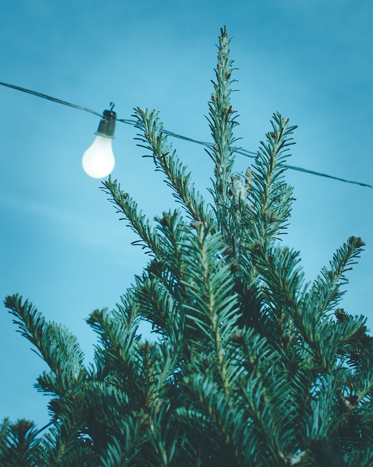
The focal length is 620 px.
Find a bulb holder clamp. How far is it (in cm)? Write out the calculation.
Position in the image: (107, 124)
Edge pixels: (104, 137), (110, 110)
Size in pixels = √((110 - 104)² + (137 - 110)²) = 28 px
True size ≈ 5.3 cm
Depth = focal length · true size / size in pixels = 620 · 5.3 / 28 = 117.4 cm
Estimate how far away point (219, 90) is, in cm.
127.6
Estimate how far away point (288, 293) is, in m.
0.89
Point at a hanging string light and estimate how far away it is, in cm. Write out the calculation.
Position in the image: (101, 148)
Edge pixels: (93, 178), (112, 102)
Size in pixels = √((112 - 93)² + (178 - 102)²) = 78 px
True size ≈ 14.5 cm
Depth = focal length · true size / size in pixels = 620 · 14.5 / 78 = 115.3 cm
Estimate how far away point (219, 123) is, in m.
1.25
